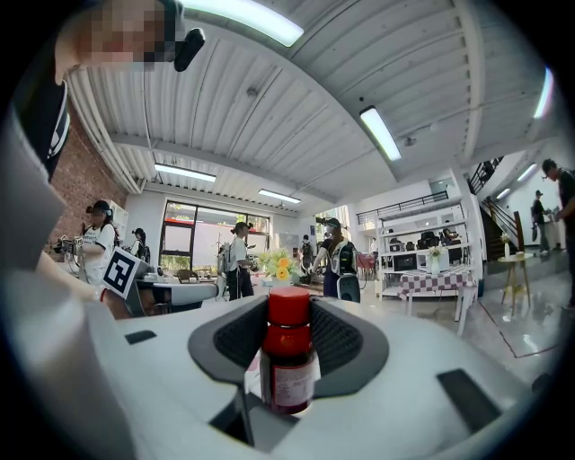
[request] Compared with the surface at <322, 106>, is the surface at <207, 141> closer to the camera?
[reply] no
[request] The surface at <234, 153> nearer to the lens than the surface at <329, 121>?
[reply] no
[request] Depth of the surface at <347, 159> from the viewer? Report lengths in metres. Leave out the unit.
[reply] 2.46
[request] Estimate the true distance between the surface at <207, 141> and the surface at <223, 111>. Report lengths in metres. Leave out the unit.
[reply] 0.68
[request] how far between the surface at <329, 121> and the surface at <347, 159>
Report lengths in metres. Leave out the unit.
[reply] 1.03
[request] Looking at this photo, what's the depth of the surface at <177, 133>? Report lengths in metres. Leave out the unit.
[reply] 1.58
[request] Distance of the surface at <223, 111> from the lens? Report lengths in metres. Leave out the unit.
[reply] 1.42
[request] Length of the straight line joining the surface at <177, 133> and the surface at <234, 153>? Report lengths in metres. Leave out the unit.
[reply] 1.06
